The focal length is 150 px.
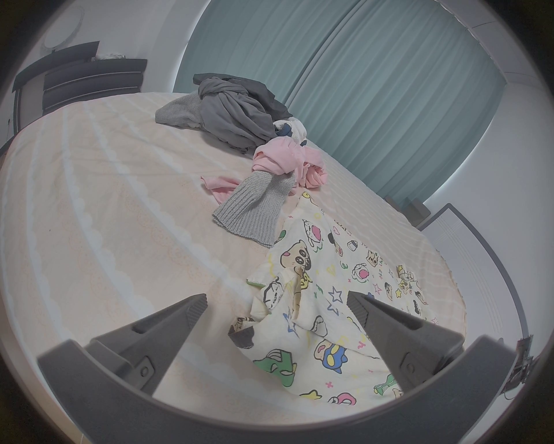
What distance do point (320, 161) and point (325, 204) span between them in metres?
0.11

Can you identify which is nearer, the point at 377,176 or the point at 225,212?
the point at 225,212

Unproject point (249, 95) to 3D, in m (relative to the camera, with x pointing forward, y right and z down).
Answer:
(0.293, -0.067, -0.307)

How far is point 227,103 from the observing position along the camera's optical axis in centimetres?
24.3

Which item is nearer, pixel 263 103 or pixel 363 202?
pixel 263 103

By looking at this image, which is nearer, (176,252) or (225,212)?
(176,252)

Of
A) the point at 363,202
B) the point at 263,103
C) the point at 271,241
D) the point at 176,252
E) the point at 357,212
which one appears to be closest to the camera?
the point at 176,252

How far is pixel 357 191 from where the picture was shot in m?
0.73

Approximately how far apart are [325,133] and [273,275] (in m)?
1.45

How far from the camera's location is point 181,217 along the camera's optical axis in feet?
0.53

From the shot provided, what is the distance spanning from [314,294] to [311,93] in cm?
154.8

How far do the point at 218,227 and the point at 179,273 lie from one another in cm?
7.5

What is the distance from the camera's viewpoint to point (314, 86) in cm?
101.0

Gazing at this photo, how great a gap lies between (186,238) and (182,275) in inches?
1.72

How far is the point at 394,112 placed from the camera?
88.7cm

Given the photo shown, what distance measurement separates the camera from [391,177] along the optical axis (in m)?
1.21

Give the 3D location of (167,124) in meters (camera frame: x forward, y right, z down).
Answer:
(0.276, -0.271, -0.241)

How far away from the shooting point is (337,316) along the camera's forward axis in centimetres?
14.8

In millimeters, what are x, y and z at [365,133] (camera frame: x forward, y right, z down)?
(1098, 795, -790)

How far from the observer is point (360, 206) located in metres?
0.57

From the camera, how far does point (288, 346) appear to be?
9.5cm

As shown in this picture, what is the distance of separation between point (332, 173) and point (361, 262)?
0.52m

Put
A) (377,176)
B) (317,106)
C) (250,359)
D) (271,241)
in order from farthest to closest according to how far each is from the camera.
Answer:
1. (377,176)
2. (317,106)
3. (271,241)
4. (250,359)
